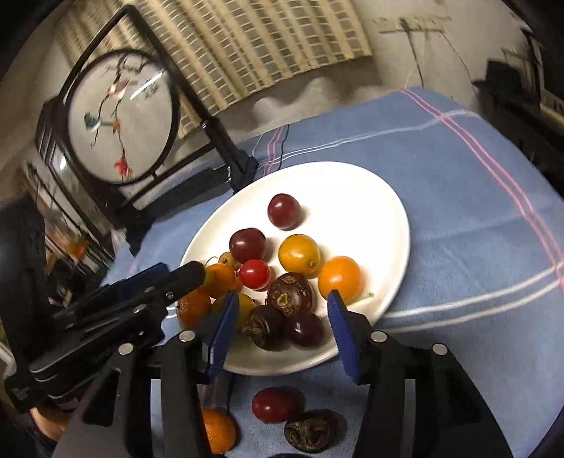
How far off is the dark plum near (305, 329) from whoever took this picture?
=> 0.138 m.
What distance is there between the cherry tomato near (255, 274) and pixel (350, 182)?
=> 0.144 m.
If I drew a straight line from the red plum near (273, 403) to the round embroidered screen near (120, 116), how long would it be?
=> 0.485 m.
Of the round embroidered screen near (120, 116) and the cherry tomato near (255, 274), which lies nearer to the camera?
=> The cherry tomato.
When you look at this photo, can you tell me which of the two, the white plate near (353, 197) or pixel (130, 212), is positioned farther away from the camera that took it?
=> Pixel (130, 212).
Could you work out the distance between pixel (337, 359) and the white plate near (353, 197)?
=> 0.163 m.
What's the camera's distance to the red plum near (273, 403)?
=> 0.116 m.
